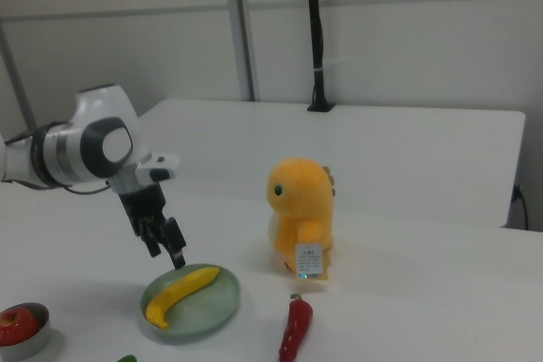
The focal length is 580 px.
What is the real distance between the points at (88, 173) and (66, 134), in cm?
6.7
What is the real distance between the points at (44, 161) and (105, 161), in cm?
9.6
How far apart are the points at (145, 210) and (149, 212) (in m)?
0.009
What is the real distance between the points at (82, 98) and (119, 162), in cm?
11.9
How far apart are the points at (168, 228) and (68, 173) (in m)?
0.200
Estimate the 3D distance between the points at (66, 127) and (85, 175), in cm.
7.8
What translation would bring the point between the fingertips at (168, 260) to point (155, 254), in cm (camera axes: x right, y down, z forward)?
-3.0, -1.1, 3.0
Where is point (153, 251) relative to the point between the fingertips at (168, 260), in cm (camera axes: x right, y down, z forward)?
-3.3, -1.7, 2.7
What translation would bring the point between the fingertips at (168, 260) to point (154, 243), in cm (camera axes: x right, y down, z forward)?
-3.1, -3.2, 2.5
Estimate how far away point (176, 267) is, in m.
1.047
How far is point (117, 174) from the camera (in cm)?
96.7
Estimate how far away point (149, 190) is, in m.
0.998
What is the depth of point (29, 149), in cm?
89.2
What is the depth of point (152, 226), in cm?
103.2
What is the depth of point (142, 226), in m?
1.053
